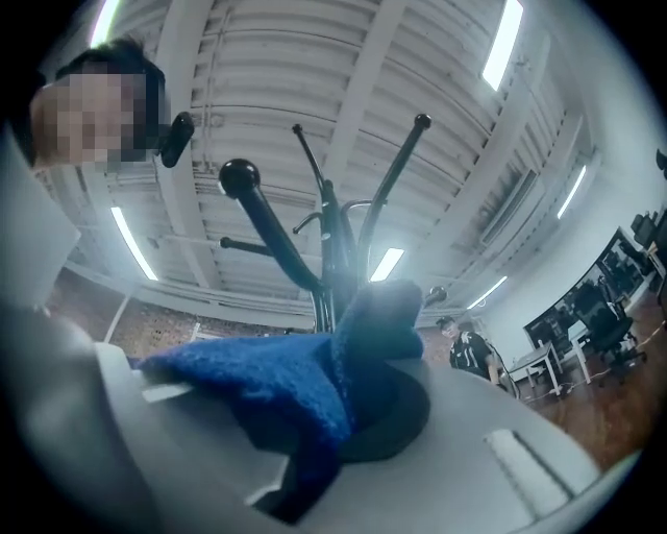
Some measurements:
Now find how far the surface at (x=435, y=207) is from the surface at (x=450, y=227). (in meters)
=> 0.37 metres
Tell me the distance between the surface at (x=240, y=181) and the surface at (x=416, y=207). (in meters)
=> 2.21 metres
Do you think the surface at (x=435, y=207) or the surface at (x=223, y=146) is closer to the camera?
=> the surface at (x=223, y=146)
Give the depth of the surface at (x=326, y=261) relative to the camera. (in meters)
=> 0.17 metres
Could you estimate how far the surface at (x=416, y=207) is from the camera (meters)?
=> 1.86 metres
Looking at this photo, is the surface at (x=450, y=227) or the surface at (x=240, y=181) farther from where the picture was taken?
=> the surface at (x=450, y=227)
